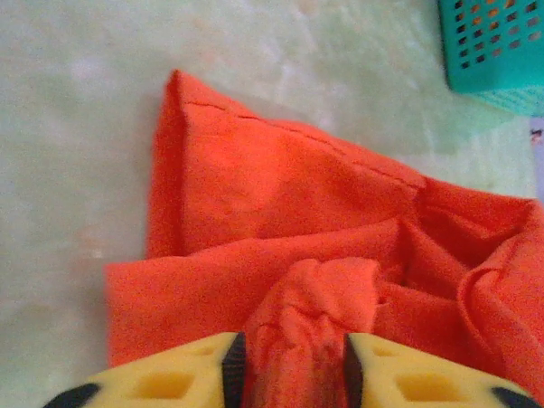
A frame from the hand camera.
> Side of the basket at 511,53 with respect to the end effector: left or right?
Right.
> How long is a straight line from the fingertips to the orange cloth at 295,239 (centimetres)?
5.1 cm.
> how much further does the gripper need to advance to be level with the basket at 511,53
[centimetres]
23.9 cm.
